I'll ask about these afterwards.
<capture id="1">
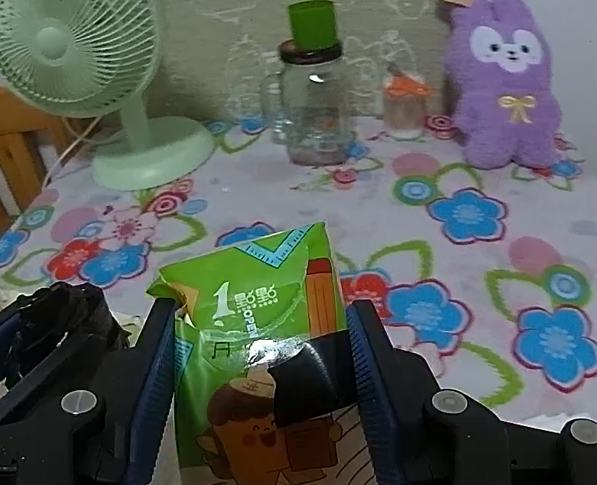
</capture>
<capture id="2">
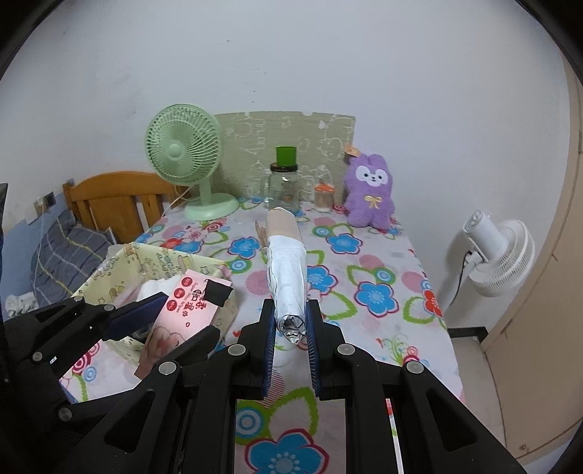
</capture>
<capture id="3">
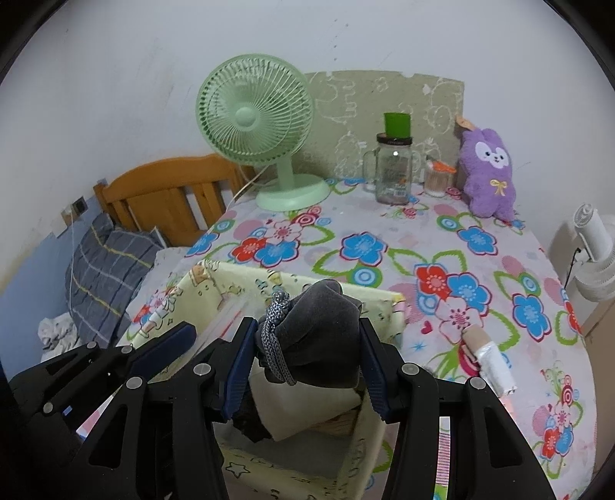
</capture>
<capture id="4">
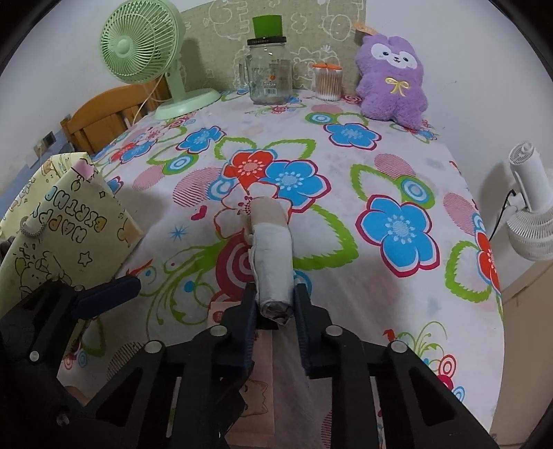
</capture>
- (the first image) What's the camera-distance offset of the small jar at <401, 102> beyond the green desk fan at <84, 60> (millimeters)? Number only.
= 142
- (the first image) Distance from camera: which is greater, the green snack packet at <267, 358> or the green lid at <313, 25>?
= green lid
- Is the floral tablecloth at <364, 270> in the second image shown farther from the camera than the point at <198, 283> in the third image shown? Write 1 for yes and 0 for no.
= 1
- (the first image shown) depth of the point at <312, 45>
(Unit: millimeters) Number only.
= 468
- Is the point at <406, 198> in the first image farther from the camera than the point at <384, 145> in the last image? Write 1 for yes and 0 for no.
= 1
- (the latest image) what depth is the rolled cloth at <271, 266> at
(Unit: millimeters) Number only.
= 119
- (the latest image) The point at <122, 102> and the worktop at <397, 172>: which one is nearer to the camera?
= worktop at <397, 172>
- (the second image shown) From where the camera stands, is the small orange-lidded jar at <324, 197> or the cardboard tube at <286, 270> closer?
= cardboard tube
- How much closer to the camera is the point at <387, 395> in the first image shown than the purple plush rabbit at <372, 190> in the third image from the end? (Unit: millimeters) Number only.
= 456
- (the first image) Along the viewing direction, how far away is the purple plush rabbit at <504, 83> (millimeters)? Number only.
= 479
